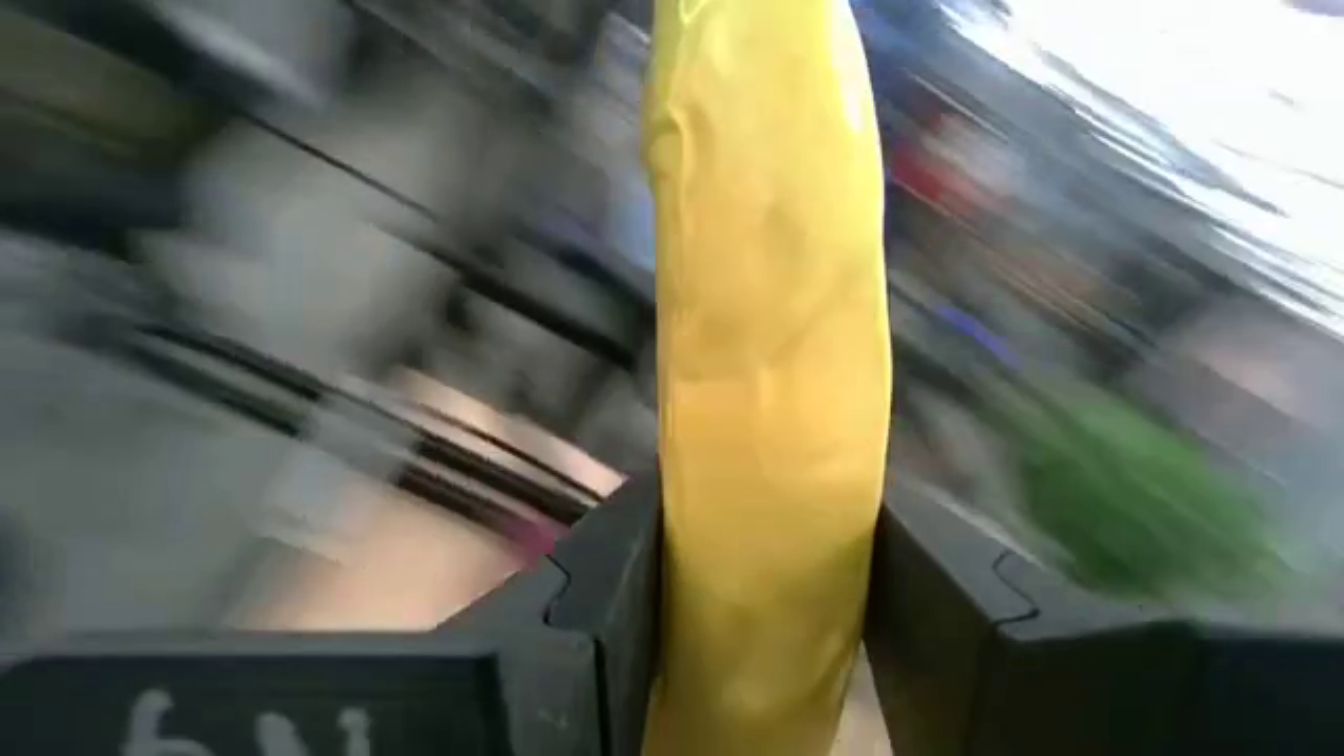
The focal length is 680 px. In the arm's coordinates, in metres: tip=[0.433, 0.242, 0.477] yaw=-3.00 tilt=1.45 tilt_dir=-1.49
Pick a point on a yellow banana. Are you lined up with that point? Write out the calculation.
Yellow banana: pixel (767, 360)
Where the gripper would land if lowered vertically: below the picture
Offset right in the picture: about -0.014 m
Offset up in the picture: about -0.014 m (measured in the arm's xy plane; from this camera angle, the point appears above the landing spot)
Picture right, in the arm's axes = (cos(yaw), sin(yaw)) = (cos(-3.00), sin(-3.00)) = (-0.990, -0.141)
Picture up, in the arm's axes = (-sin(yaw), cos(yaw)) = (0.141, -0.990)
Move = offset right * picture right + offset up * picture up = -0.014 * (-0.990, -0.141) + (-0.014) * (0.141, -0.990) = (0.012, 0.016) m
Goal = tip + move = (0.433, 0.242) + (0.012, 0.016) = (0.445, 0.258) m
Distance to move = sqrt(0.012^2 + 0.016^2) = 0.02000 m
Lined up (within 0.02 m)? 0.02000 >= 0.02, so no
